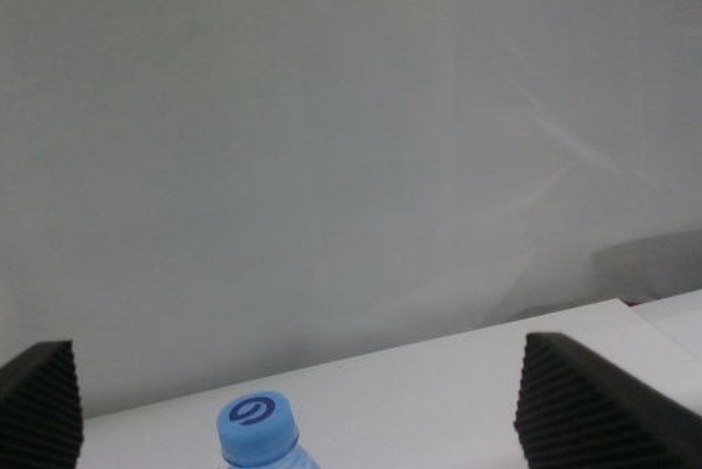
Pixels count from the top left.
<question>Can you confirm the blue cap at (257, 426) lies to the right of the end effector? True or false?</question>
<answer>False</answer>
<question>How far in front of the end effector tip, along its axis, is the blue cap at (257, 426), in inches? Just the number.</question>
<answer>4.5</answer>
